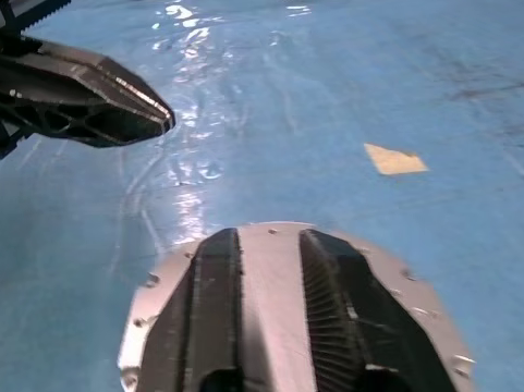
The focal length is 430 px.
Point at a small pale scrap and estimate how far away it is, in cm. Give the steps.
Pixel: (390, 161)
Opposite edges: (369, 157), (427, 169)
Span in pixels = √((427 - 369)² + (169 - 157)²) = 59 px
True span ≈ 3.0 cm
Depth = focal length × true span / span in pixels = 430 × 3.0 / 59 = 21.9 cm
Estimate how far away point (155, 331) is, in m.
0.072
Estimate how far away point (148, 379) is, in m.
0.062
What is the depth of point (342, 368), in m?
0.068
